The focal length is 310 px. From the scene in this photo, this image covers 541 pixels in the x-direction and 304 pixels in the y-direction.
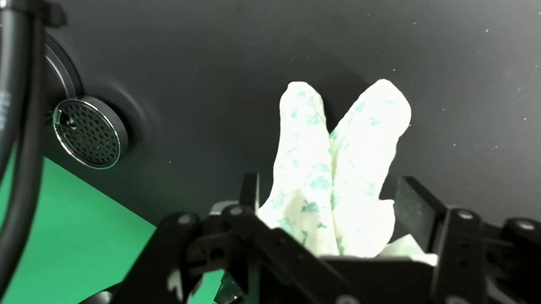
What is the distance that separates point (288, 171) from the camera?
0.22 m

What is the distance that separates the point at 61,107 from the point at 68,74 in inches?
1.54

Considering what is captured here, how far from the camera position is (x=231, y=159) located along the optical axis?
1.223 ft

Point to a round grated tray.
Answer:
[88, 132]

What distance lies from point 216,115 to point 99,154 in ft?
0.53

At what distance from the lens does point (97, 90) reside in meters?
0.38

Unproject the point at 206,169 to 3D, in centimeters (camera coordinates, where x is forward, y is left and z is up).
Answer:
(39.0, 8.3, -1.9)

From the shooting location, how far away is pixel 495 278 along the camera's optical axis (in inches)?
4.55

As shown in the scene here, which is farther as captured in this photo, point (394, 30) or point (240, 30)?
point (240, 30)

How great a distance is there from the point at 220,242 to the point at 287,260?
35 mm

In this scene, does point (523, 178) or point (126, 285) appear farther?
point (523, 178)

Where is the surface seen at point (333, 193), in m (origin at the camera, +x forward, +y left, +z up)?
(0.209, -0.041, -0.027)

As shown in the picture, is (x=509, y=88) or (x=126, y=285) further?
(x=509, y=88)

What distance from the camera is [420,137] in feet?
0.98

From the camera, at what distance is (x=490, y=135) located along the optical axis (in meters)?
0.28

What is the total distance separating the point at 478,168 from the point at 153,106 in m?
0.35

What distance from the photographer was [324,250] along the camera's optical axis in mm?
178

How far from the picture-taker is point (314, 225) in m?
0.19
